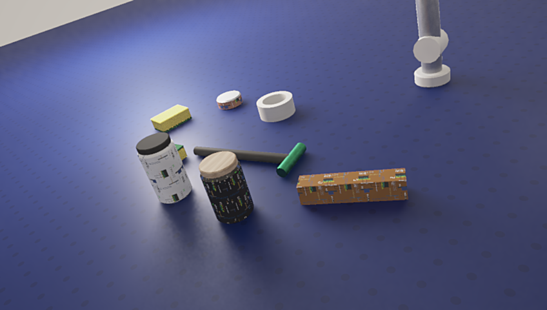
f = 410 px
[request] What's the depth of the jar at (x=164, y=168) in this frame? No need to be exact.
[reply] Approximately 90 cm
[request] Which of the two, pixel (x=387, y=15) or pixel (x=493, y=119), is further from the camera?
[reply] Pixel (x=387, y=15)
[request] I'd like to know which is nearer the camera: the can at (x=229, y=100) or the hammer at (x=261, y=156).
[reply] The hammer
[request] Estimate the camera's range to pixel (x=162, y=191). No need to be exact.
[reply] Approximately 93 cm
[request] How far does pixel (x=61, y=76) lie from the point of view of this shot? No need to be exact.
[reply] Approximately 241 cm
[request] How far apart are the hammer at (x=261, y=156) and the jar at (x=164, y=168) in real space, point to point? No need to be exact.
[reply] Approximately 24 cm
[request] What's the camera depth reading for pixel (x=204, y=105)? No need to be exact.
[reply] Approximately 145 cm
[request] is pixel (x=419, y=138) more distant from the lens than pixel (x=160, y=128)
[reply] No
